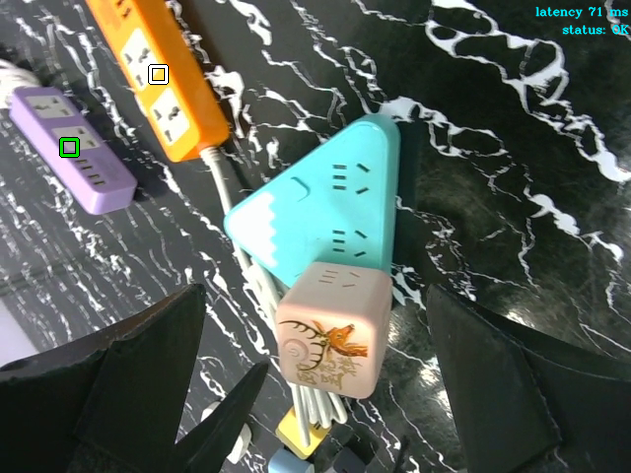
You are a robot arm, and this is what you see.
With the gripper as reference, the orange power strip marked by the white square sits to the left.
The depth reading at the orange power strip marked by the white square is 29.2 cm.
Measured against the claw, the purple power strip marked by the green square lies left.
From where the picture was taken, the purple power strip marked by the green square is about 38.9 cm away.
